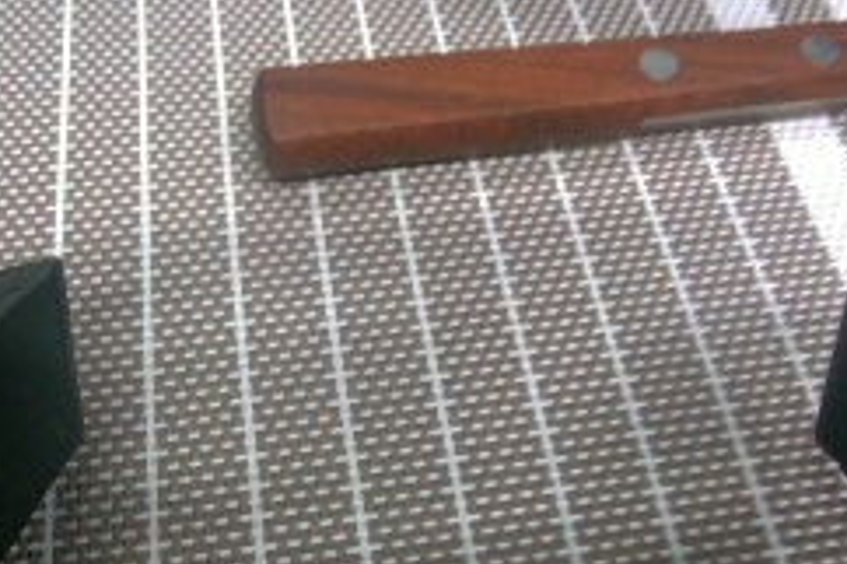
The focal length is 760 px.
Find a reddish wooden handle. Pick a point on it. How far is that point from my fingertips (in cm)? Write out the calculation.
Where the fingertips would meet: pixel (442, 317), depth ≈ 11.4 cm
Reddish wooden handle: pixel (348, 117), depth ≈ 11.1 cm
Ahead = object depth - fingertip depth = 11.1 - 11.4 = -0.3 cm
Right of the fingertips ≈ -1.4 cm
Down from the fingertips ≈ -2.9 cm
Total distance = √(ahead² + right² + down²) = √((-0.3)² + (-1.4)² + (-2.9)²) = 3.2 cm
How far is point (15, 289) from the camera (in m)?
0.077
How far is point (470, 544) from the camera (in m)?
0.094
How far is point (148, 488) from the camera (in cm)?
9.7
